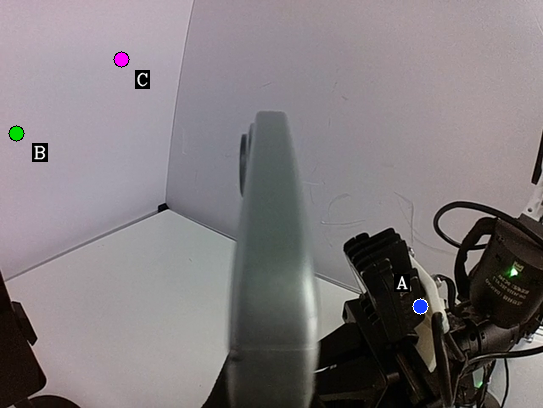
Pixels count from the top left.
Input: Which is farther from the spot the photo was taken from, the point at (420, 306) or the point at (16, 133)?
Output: point at (16, 133)
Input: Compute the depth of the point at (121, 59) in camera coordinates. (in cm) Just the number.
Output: 51.1
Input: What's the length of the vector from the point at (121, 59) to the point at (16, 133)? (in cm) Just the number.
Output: 26.8
